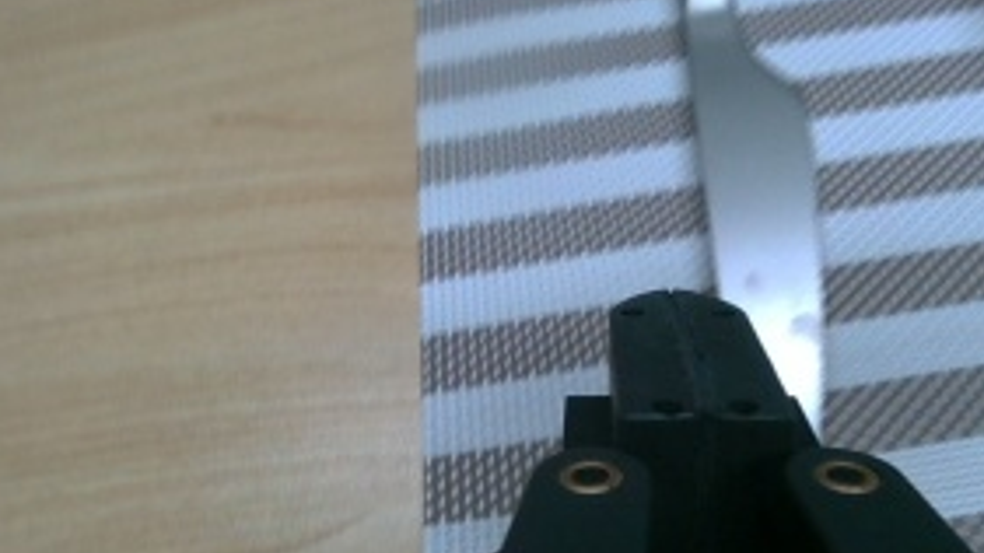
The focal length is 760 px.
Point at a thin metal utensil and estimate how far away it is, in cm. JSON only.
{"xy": [758, 166], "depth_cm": 14.4}
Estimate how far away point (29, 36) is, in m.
0.189
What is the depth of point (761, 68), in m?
0.157
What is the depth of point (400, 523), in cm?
12.0
